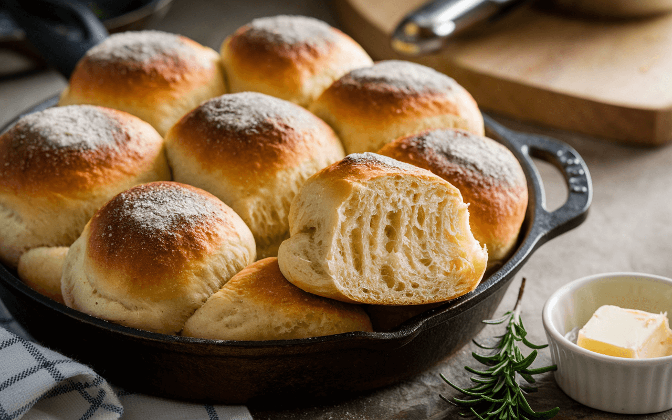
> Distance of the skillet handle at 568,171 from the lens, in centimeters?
47.8cm
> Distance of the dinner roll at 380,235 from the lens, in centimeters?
37.3cm
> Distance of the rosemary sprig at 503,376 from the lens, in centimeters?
39.3cm
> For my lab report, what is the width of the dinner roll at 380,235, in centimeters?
7.4cm
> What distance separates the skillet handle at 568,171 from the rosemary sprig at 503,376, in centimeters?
12.7cm
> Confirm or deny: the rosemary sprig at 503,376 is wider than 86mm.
No
